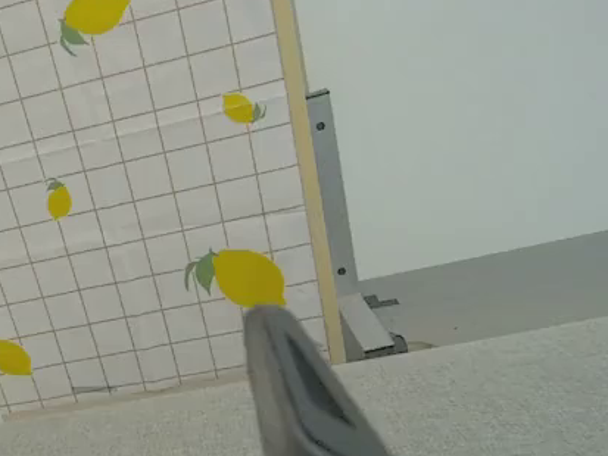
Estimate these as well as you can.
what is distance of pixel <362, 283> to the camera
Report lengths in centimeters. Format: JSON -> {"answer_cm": 113.6}
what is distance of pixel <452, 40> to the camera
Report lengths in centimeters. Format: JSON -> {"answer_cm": 103.3}
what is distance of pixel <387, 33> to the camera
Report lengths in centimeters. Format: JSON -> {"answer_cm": 101.5}
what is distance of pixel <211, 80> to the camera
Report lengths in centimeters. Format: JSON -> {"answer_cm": 81.6}
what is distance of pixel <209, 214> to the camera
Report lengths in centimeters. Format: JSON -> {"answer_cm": 87.0}
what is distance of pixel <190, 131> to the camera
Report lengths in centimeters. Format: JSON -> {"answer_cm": 83.2}
